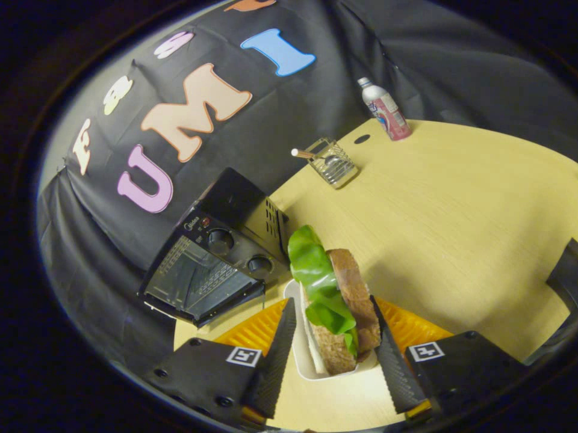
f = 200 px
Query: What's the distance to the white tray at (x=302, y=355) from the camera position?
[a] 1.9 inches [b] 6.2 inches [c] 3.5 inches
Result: [b] 6.2 inches
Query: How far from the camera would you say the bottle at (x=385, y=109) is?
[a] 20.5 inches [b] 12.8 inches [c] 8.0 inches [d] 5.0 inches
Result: [b] 12.8 inches
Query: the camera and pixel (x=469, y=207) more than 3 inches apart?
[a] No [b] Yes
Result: [b] Yes
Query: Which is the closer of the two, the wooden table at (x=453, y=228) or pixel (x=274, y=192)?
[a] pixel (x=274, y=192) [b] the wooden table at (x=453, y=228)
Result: [b] the wooden table at (x=453, y=228)
